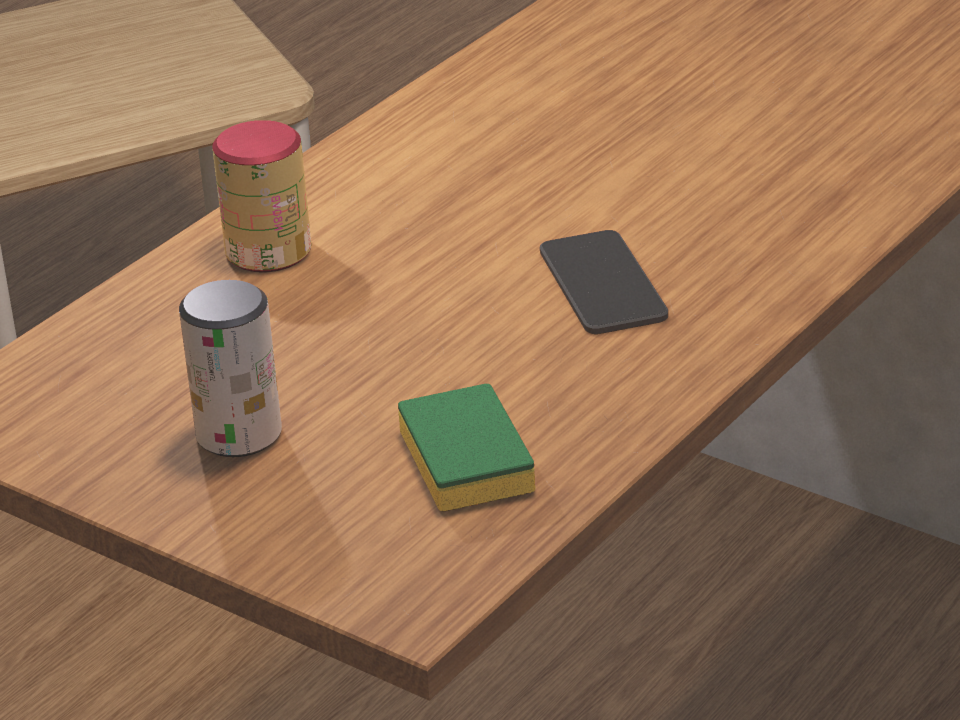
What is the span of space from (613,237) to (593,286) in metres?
0.081

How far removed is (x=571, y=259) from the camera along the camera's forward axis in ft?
7.067

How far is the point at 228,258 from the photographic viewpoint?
2.187 meters

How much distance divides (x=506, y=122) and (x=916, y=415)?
760 mm

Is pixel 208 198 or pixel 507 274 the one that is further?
pixel 208 198

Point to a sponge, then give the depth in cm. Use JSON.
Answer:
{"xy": [466, 447], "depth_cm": 189.7}

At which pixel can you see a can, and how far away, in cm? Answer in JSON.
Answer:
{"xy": [262, 195], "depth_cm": 213.2}

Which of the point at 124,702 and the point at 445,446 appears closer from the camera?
the point at 445,446

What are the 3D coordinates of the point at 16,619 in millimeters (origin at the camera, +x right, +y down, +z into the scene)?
(-528, 296, 2934)

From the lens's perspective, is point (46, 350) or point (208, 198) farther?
point (208, 198)

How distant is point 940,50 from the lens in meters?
2.462

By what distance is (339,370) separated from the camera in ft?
6.705

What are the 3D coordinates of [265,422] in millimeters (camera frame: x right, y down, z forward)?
(-162, 47, 1940)

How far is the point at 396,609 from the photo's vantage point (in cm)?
178.5

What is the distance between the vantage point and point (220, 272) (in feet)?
7.154

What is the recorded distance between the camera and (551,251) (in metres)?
2.167

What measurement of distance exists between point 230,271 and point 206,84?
2.901 ft

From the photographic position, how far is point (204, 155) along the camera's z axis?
11.183 feet

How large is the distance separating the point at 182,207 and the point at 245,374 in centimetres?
184.4
